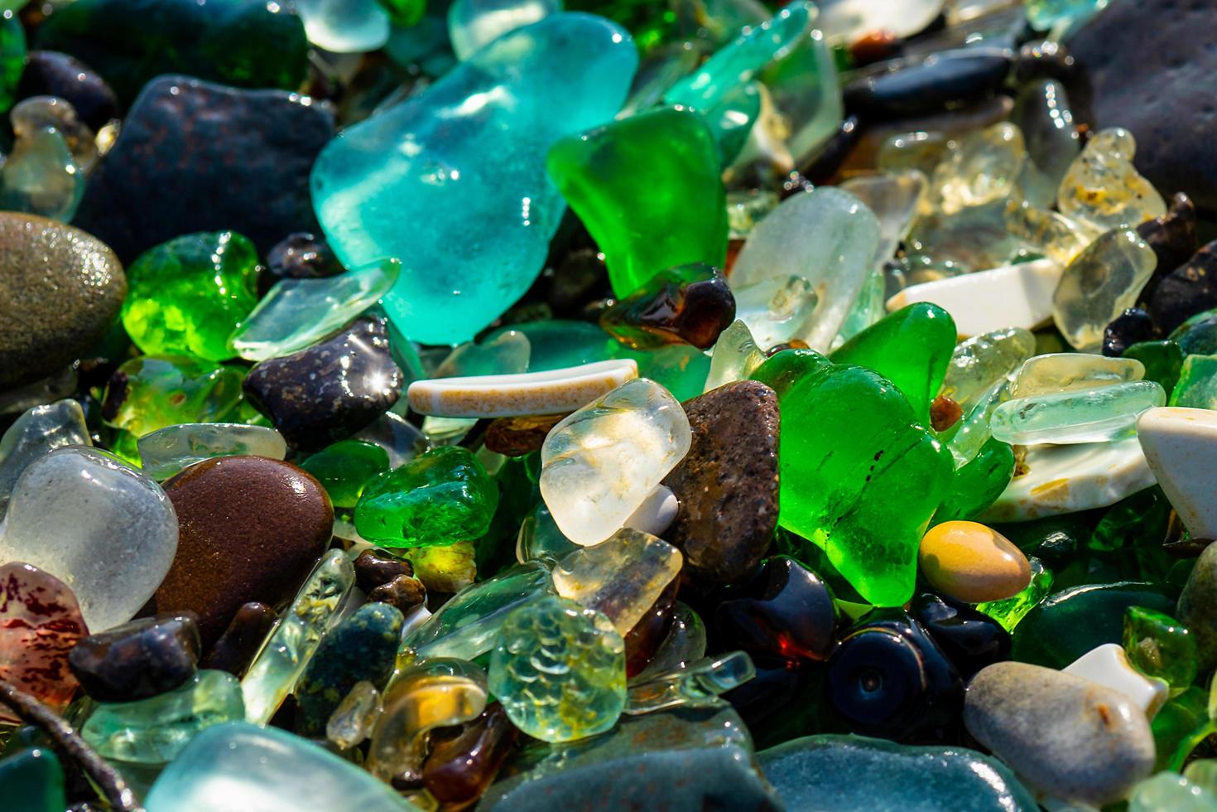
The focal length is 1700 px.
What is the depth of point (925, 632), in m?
0.153
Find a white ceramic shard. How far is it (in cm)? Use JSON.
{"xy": [518, 392], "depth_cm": 16.8}
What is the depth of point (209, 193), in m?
0.214
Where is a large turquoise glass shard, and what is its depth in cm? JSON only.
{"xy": [470, 171], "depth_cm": 20.4}
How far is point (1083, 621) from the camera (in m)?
0.155
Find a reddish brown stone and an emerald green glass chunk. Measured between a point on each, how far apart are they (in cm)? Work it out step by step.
Reddish brown stone: at (727, 484), depth ≈ 15.5 cm
Emerald green glass chunk: at (856, 470), depth ≈ 16.0 cm
Gap across the image ≈ 1.2 cm
Depth gap = 16.0 - 15.5 = 0.5 cm
Distance = √(gap across the image² + depth gap²) = √(1.2² + 0.5²) = 1.3 cm
